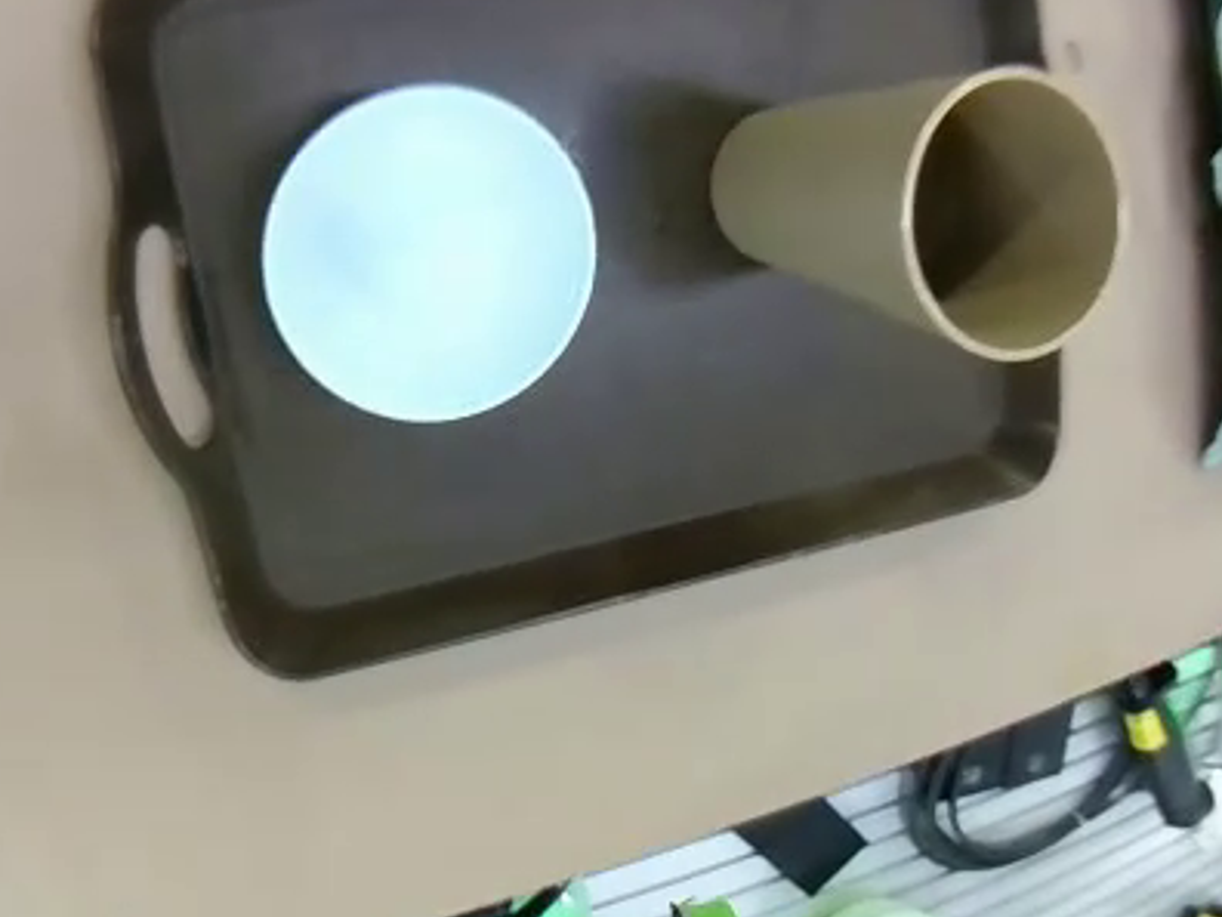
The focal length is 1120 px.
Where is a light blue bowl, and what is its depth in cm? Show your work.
Position in the image: (430, 239)
Edges: (428, 84), (428, 421)
Apparent size = 421 - 84 = 337 px
Real size ≈ 11.6 cm
Depth = focal length · real size / apparent size = 1120 · 11.6 / 337 = 38.6 cm
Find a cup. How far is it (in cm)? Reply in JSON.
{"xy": [951, 202], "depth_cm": 38.0}
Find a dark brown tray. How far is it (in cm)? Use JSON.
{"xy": [732, 418], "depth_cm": 47.6}
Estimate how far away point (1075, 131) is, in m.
0.30
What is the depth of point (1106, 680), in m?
0.60
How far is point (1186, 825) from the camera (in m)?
0.82
